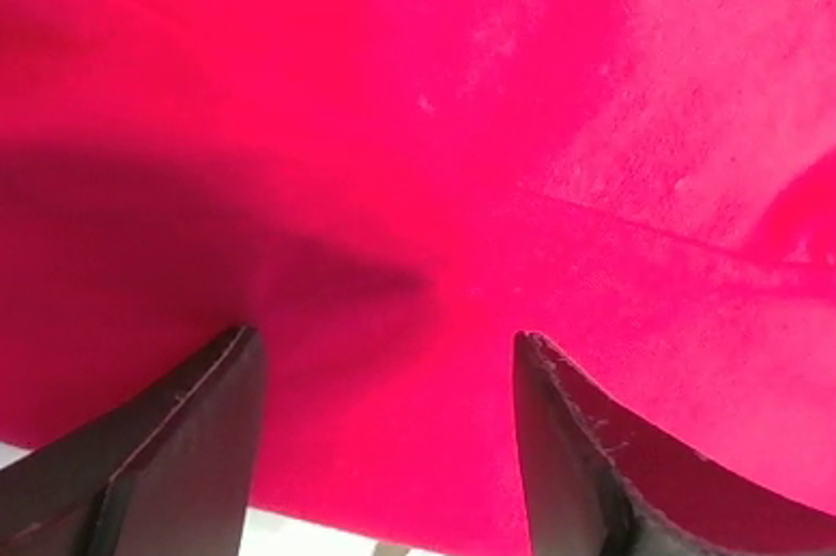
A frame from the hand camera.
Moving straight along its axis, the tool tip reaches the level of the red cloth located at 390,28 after 34 millimeters.
